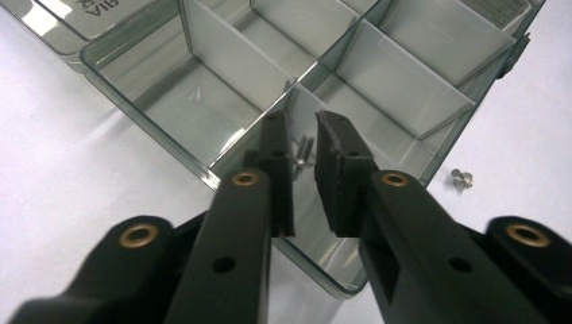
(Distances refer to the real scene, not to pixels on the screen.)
* **pixel x=390, y=107 to pixel x=107, y=103 straight line:** 0.147 m
* **deeper object, pixel x=409, y=108 vs pixel x=65, y=186:** Pixel x=409, y=108
* **pixel x=501, y=99 camera distance:** 0.186 m
* **lens-to-pixel x=385, y=19 distance:** 0.177 m
* **farther from lens, pixel x=437, y=49 or pixel x=107, y=103:** Pixel x=437, y=49
* **depth reading for pixel x=390, y=107:** 0.160 m
* **dist pixel x=385, y=19 to pixel x=437, y=49:** 0.036 m
